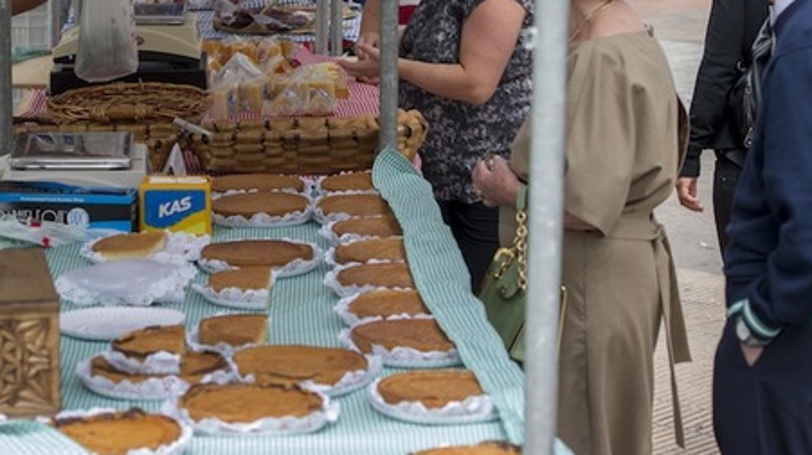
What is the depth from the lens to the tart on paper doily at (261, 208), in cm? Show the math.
Opposite edges: (212, 210), (312, 207)
Real size across the line of sight ~ 22.4 cm
Size in the image = sqrt((312 - 212)**2 + (210 - 207)**2) = 100 px
Focal length ~ 1840 px
Depth = focal length * real size / size in the image = 1840 * 22.4 / 100 = 412.2 cm
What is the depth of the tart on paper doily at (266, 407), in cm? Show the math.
Opposite edges: (175, 407), (337, 407)
Real size across the line of sight ~ 25.0 cm
Size in the image = 337 - 175 = 162 px
Depth = focal length * real size / size in the image = 1840 * 25.0 / 162 = 284.0 cm
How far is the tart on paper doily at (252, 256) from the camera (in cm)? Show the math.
Opposite edges: (199, 253), (320, 259)
Real size across the line of sight ~ 24.5 cm
Size in the image = sqrt((320 - 199)**2 + (259 - 253)**2) = 121 px
Depth = focal length * real size / size in the image = 1840 * 24.5 / 121 = 372.6 cm
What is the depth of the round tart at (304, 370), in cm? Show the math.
Opposite edges: (232, 354), (371, 378)
Real size across the line of sight ~ 23.4 cm
Size in the image = sqrt((371 - 232)**2 + (378 - 354)**2) = 141 px
Depth = focal length * real size / size in the image = 1840 * 23.4 / 141 = 305.4 cm
